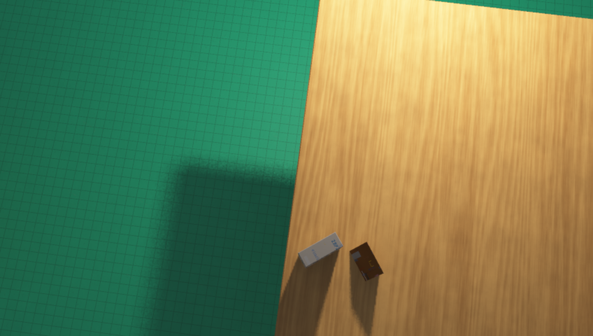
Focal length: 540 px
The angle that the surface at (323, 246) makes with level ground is 0°.
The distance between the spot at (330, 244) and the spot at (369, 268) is 111 mm.
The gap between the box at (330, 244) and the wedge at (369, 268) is 19 mm.
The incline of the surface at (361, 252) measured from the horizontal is 60°.
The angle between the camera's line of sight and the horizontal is 78°.
